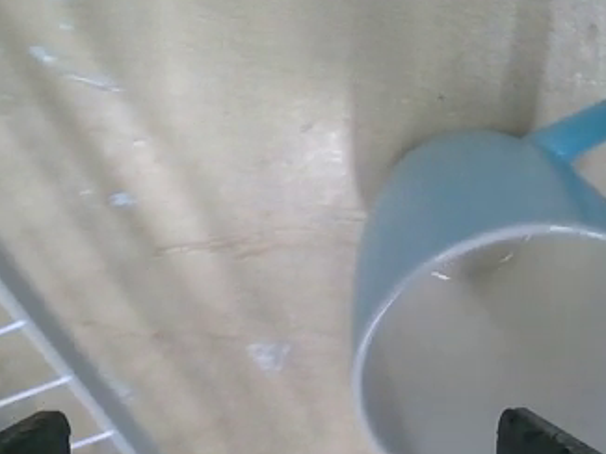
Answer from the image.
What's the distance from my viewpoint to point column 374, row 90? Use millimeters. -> Maybe 247 millimeters.
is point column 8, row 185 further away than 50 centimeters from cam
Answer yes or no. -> no
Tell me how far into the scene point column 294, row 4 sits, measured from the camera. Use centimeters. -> Around 23.7 centimeters.
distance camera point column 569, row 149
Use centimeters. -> 22.2 centimeters.
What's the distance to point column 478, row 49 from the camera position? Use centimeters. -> About 24.0 centimeters.
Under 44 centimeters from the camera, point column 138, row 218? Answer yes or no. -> yes
